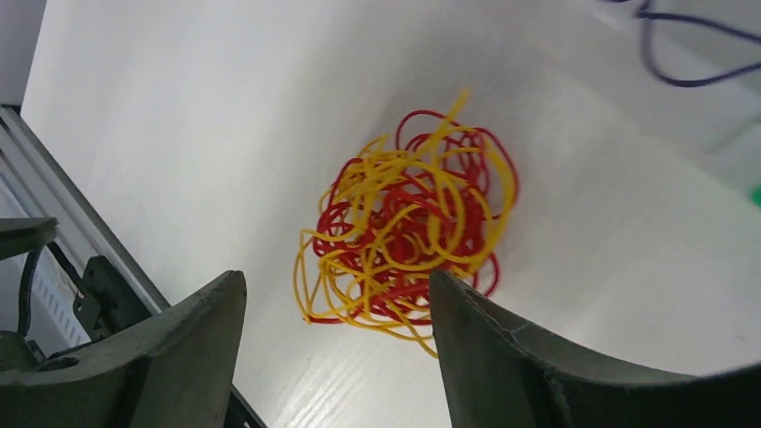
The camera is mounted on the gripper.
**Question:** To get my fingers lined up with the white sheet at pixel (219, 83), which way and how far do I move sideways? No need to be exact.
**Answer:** left: 8 cm

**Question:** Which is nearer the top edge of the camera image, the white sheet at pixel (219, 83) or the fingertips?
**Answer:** the white sheet at pixel (219, 83)

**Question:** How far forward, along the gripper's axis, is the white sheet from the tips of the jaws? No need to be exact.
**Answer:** 18 cm

